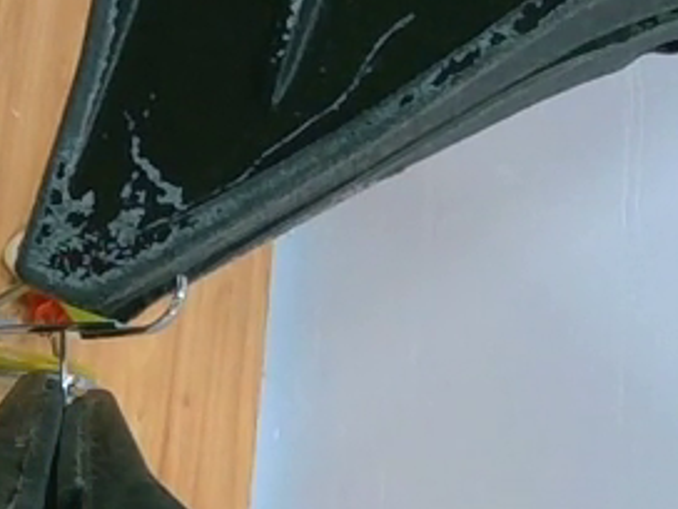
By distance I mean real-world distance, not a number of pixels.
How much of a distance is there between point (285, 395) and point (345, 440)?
0.057 meters

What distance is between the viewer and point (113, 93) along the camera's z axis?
0.126 m

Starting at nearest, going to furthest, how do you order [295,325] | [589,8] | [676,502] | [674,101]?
[589,8] → [676,502] → [674,101] → [295,325]

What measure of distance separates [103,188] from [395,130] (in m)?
0.035

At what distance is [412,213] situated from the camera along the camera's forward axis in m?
0.789

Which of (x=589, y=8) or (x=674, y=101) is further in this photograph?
(x=674, y=101)

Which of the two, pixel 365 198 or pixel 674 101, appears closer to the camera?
pixel 674 101

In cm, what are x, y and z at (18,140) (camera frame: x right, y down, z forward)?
(-16.8, -6.0, 54.4)

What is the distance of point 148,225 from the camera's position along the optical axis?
0.125 metres

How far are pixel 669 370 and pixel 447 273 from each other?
0.152 m

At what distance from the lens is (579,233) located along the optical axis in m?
0.743

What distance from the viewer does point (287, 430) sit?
78.8cm

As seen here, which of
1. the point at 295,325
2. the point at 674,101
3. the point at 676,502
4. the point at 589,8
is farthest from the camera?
the point at 295,325

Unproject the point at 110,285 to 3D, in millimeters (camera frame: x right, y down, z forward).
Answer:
(-27, 4, 126)

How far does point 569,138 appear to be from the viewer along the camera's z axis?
2.492ft

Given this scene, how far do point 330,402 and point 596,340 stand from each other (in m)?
0.183

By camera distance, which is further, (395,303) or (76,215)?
(395,303)

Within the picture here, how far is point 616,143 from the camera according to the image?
2.447 feet

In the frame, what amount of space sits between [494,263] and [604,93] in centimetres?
13.1

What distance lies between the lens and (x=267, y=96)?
0.123 meters

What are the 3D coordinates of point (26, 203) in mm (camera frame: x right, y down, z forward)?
(-165, -27, 549)

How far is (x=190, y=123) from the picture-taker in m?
0.125

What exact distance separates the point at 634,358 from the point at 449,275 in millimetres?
129
